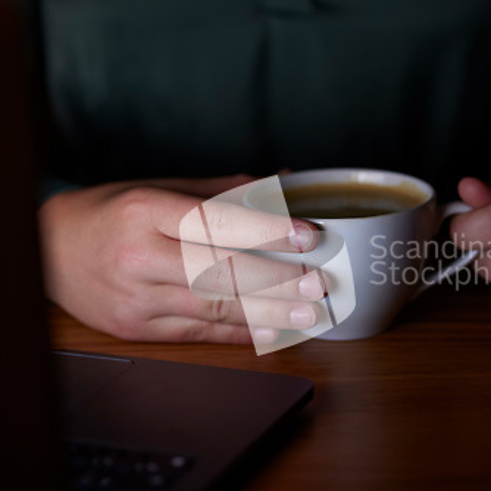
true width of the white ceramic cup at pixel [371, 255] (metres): 0.10
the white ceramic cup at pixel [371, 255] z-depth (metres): 0.47
